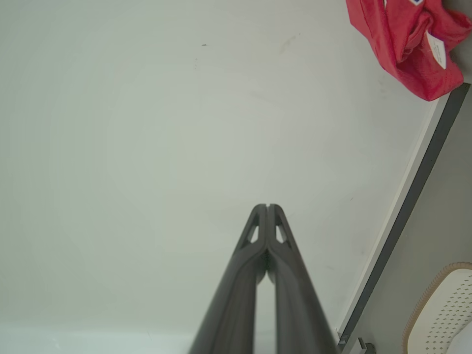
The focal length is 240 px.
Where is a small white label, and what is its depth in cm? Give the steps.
Pixel: (436, 44)
Endpoints: (433, 36), (445, 68)
Apparent size = sqrt((445 - 433)^2 + (68 - 36)^2) = 34 px
Physical size ≈ 3.0 cm
Distance = focal length * physical size / apparent size = 240 * 3.0 / 34 = 21.2 cm
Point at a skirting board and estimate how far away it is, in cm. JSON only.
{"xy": [445, 107], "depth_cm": 54.8}
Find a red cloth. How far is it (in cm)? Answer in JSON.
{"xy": [395, 23], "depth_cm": 23.0}
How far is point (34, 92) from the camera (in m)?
0.496
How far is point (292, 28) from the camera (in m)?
0.467
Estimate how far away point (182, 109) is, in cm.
53.4
